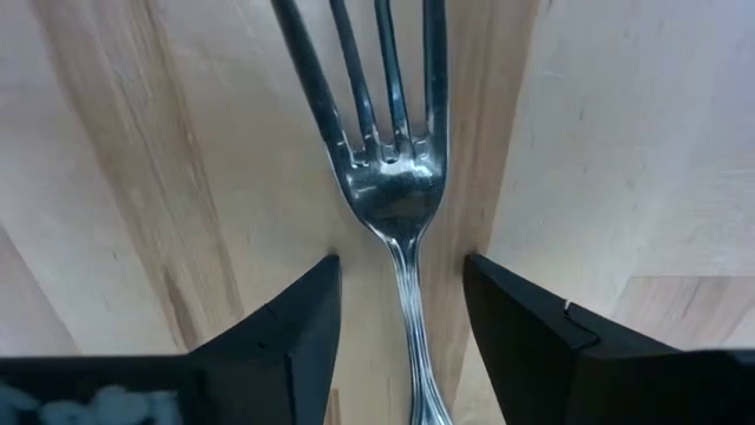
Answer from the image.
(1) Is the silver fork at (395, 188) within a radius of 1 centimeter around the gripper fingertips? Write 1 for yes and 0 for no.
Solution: 0
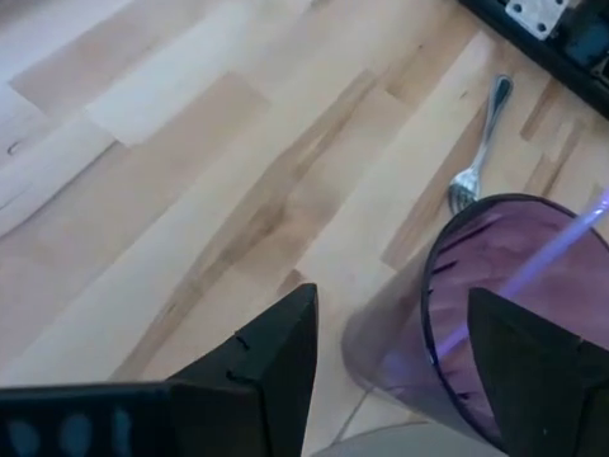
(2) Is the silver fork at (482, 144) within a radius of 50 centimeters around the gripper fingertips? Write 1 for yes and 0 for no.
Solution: 1
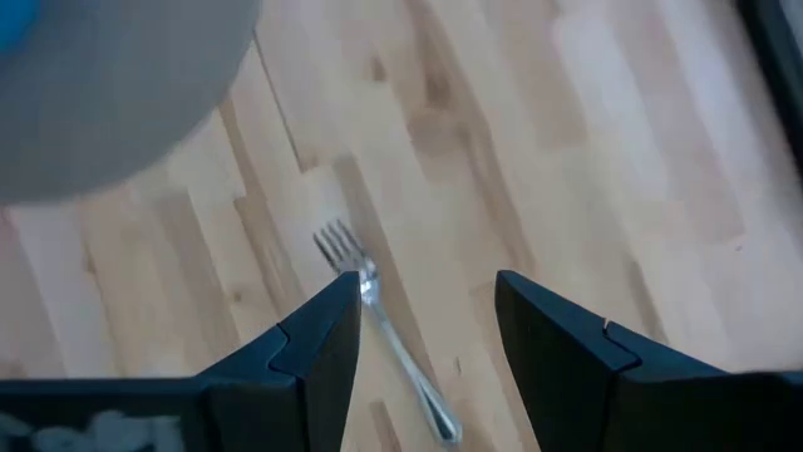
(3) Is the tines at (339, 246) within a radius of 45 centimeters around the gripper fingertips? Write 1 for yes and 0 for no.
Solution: 1
